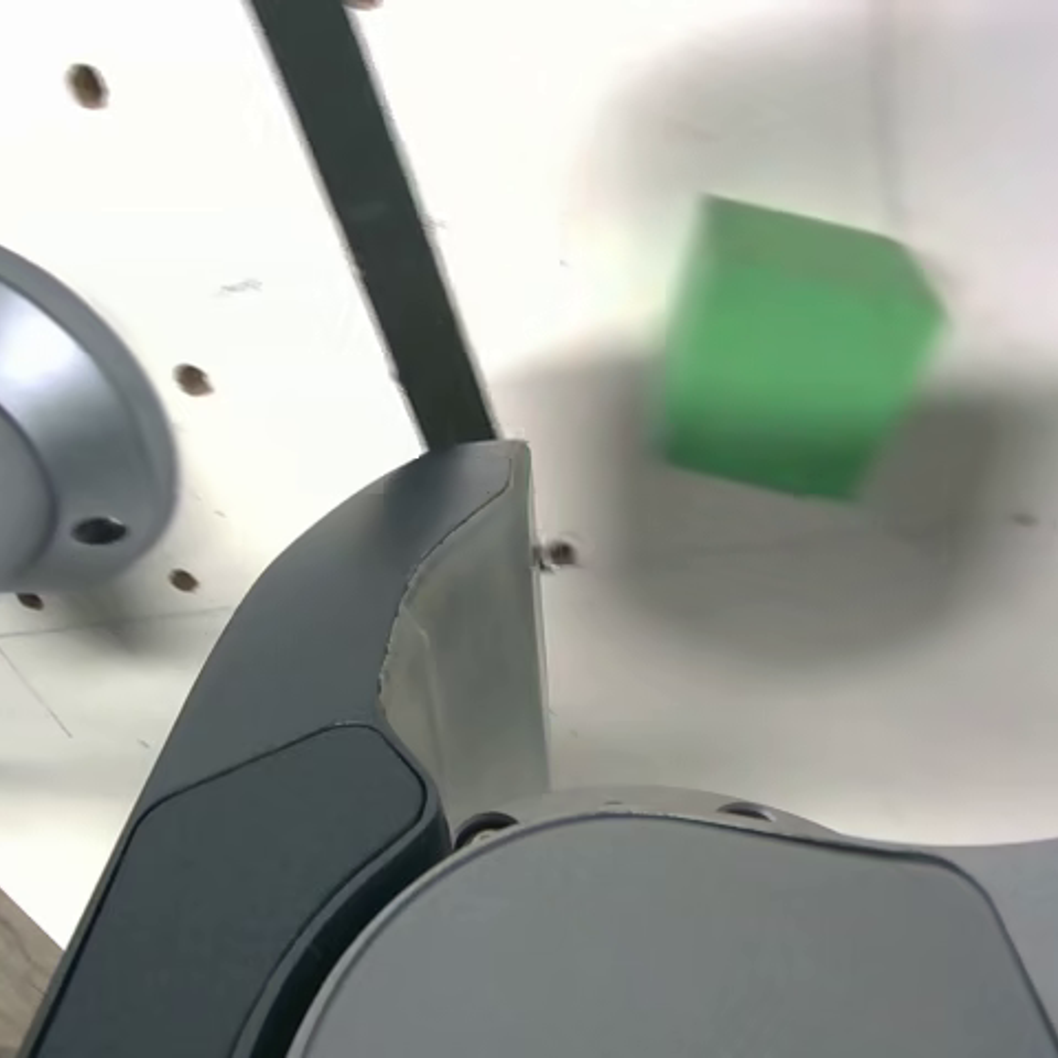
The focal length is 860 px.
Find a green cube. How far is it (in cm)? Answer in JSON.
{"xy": [805, 325], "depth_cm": 14.2}
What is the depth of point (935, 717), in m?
0.243
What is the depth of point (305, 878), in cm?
6.3
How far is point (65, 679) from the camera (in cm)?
29.5
